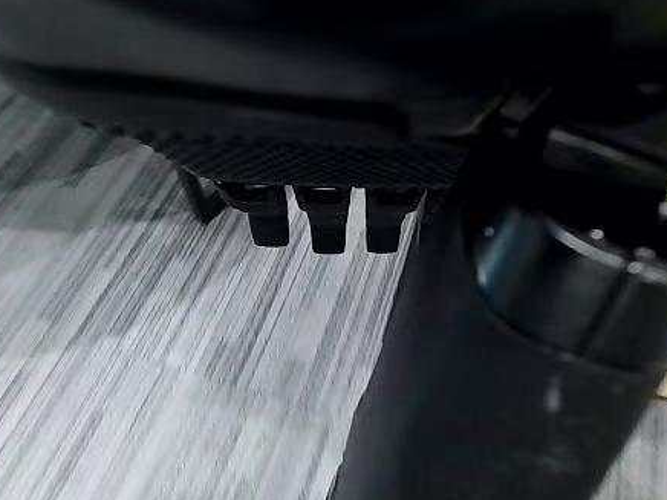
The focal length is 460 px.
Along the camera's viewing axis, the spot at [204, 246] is 0.82 m out.
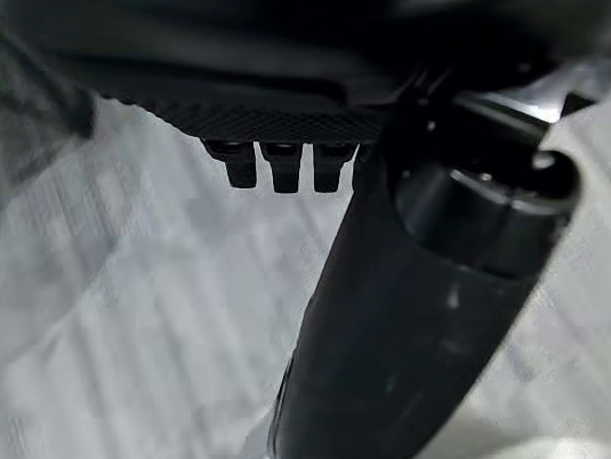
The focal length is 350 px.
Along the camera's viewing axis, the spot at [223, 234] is 0.67 m out.
